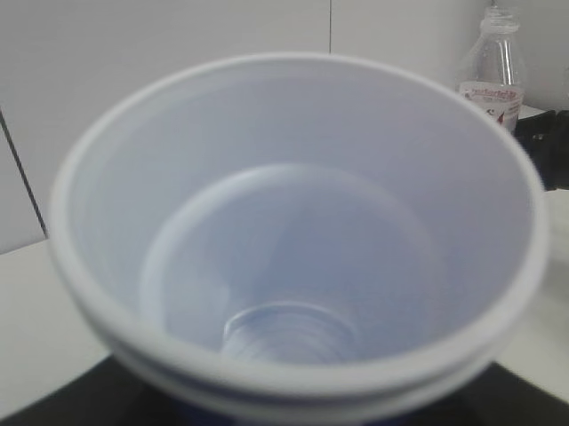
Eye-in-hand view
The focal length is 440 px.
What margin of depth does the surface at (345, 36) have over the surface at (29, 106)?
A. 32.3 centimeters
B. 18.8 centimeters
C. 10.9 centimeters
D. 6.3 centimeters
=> B
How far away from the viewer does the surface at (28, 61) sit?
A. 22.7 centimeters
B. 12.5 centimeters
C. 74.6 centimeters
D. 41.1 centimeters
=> D
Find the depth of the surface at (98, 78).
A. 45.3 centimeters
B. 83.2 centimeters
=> A
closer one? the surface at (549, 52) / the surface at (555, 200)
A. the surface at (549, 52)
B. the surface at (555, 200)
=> B
